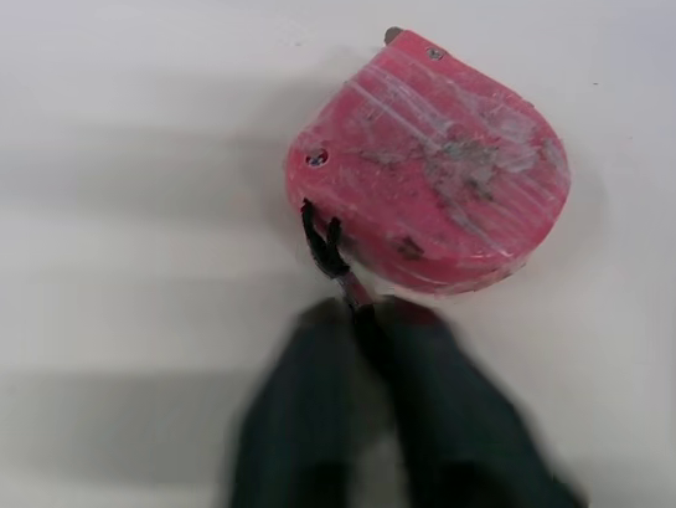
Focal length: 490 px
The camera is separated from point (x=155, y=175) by 12 centimeters.
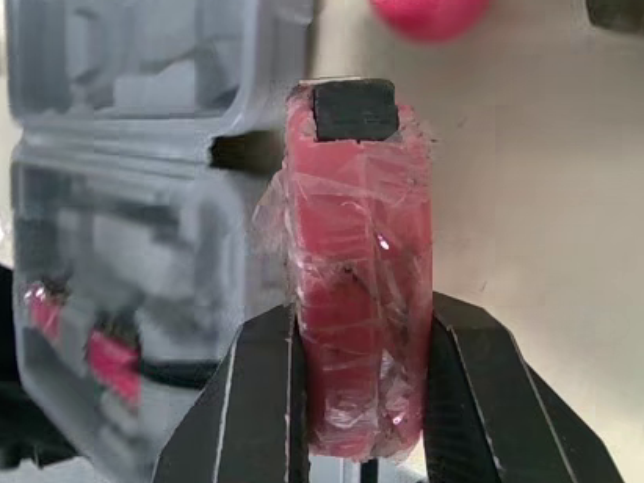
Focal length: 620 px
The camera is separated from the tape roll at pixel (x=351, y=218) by 8 centimeters.
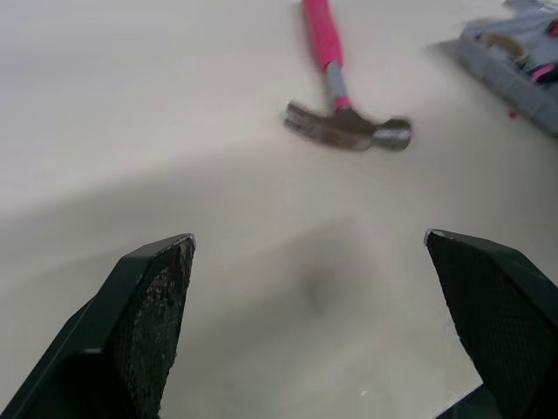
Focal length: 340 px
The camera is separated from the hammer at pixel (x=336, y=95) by 21 centimeters.
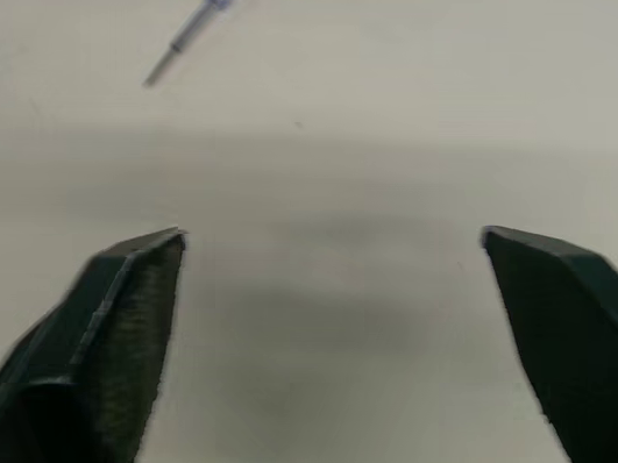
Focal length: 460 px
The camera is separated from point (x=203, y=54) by 20 centimeters.
